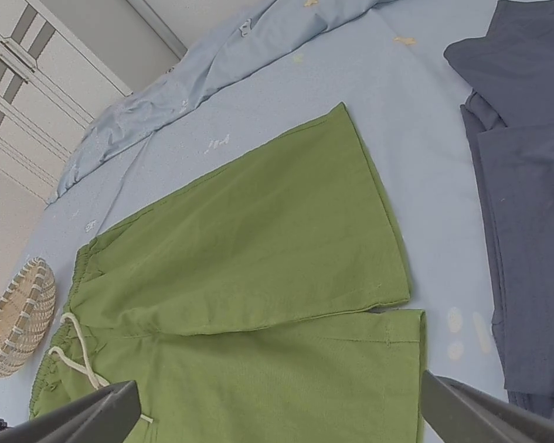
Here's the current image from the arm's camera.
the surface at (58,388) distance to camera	32.5 cm.
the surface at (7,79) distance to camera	118.8 cm.
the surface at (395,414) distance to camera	15.6 cm.
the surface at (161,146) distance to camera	65.7 cm.
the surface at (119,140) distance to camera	85.1 cm.
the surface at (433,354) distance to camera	16.9 cm.
